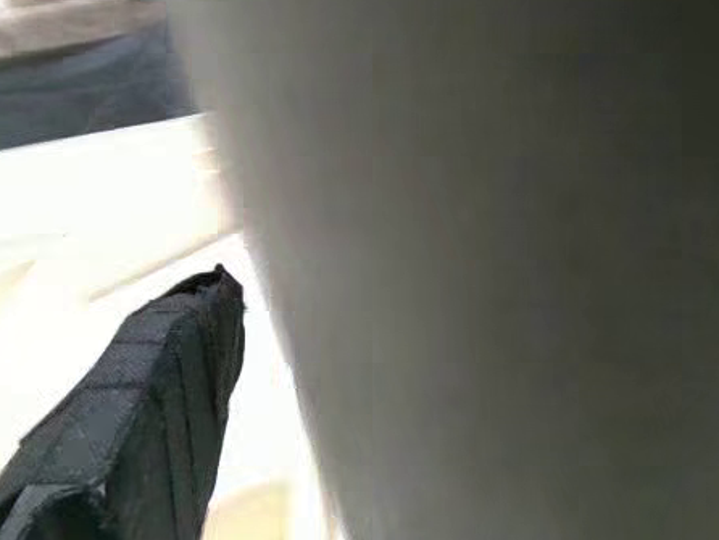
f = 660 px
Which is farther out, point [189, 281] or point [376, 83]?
point [189, 281]
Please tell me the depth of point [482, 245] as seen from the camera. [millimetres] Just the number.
49
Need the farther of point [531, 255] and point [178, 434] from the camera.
point [178, 434]
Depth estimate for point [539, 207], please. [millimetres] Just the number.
47
